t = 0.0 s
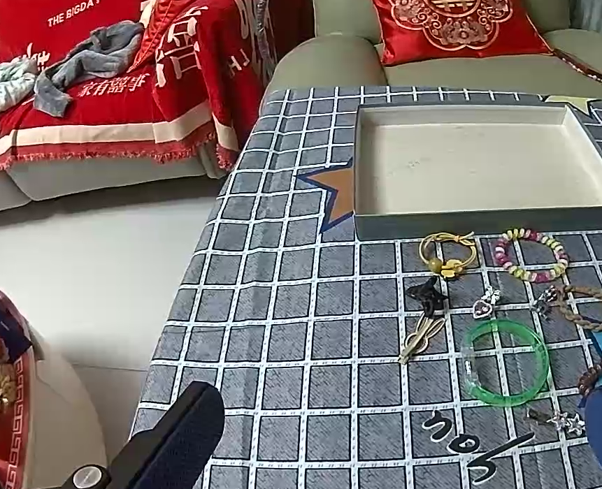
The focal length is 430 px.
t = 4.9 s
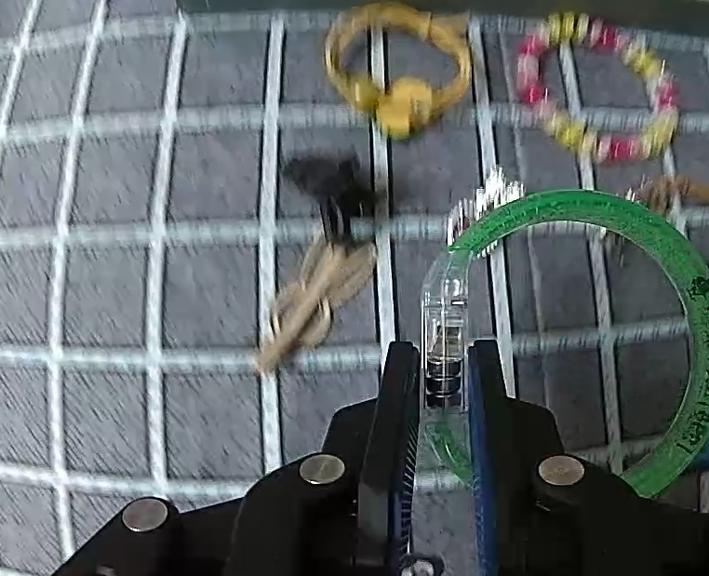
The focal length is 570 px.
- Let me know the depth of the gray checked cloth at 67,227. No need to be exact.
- ~19 centimetres
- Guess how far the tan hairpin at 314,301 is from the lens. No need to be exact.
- ~19 centimetres
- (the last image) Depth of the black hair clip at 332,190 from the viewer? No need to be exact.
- ~20 centimetres
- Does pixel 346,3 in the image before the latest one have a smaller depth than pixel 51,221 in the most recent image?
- No
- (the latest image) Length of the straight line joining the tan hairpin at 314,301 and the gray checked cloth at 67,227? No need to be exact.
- ~10 centimetres
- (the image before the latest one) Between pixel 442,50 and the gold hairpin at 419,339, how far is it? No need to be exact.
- ~80 centimetres
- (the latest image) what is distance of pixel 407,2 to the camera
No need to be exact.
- ~19 centimetres
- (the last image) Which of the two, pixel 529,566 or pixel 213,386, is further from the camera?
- Pixel 213,386
